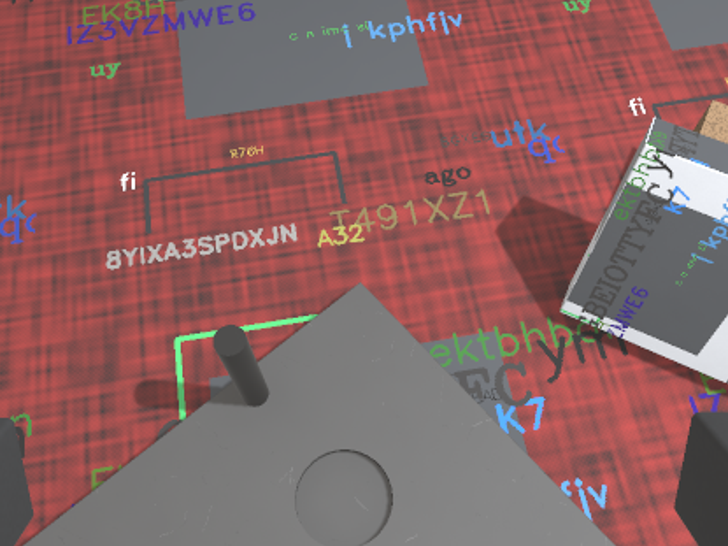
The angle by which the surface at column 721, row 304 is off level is 67°.
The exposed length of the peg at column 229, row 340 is 65 mm.
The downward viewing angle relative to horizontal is 63°.
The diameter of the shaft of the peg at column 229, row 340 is 12 mm.
